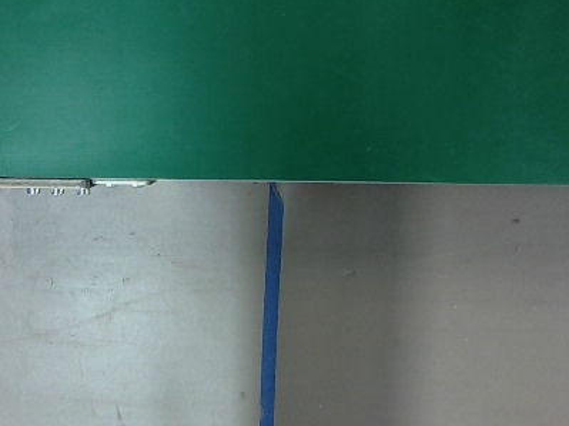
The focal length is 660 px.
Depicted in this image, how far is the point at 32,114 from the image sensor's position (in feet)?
1.178

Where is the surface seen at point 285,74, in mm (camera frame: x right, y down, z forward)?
(1, -76, 367)

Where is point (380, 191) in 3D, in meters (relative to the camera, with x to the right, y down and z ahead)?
(0.063, -0.014, 0.449)

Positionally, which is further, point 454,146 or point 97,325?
point 97,325

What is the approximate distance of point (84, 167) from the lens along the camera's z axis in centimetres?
36.4

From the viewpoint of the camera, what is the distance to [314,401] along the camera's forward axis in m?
0.467

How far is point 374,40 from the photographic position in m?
0.368

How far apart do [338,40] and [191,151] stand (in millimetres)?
101

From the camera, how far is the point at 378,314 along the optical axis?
461mm

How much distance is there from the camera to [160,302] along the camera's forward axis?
0.450 metres

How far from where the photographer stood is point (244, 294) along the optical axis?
0.453 metres

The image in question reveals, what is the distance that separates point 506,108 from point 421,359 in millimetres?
185

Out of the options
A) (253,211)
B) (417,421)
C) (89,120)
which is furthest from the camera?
(417,421)

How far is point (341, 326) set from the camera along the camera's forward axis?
0.460 metres

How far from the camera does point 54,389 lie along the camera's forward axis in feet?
1.490

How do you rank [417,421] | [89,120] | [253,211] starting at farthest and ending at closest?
[417,421] → [253,211] → [89,120]

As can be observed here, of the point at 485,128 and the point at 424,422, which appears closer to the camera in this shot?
the point at 485,128

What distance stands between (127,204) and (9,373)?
149 millimetres

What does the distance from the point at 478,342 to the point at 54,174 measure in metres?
0.304

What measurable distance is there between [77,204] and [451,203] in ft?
0.822

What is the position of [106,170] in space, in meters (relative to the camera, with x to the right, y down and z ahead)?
(-0.100, -0.024, 0.365)

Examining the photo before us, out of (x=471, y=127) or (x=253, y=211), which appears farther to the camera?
(x=253, y=211)

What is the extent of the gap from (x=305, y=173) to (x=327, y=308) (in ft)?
0.406
